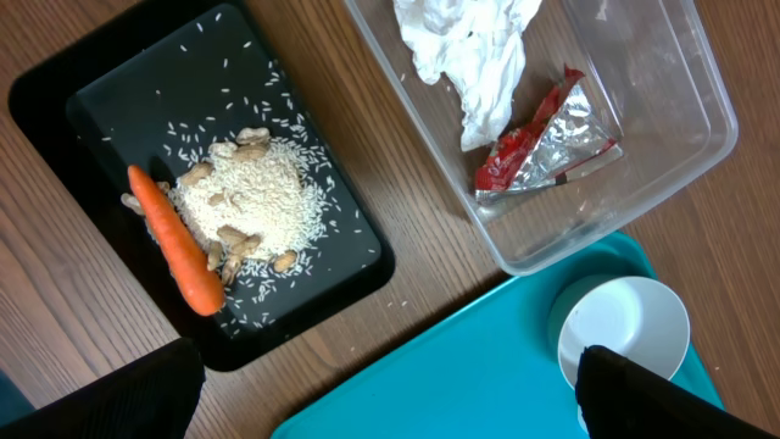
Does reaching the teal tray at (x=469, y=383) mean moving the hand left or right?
right
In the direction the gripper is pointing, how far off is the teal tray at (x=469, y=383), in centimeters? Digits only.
20.9
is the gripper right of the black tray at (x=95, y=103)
yes
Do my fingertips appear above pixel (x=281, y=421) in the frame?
yes
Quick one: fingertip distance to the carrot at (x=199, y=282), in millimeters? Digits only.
278
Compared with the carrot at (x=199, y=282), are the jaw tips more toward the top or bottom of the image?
bottom
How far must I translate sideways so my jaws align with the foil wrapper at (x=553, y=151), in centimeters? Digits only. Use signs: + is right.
12.9
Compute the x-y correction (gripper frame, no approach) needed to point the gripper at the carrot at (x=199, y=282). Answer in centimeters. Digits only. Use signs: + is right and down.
-15.8, 11.6
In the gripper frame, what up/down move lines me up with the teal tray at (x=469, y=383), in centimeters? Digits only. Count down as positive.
24.4
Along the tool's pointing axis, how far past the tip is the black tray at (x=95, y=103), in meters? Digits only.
0.254
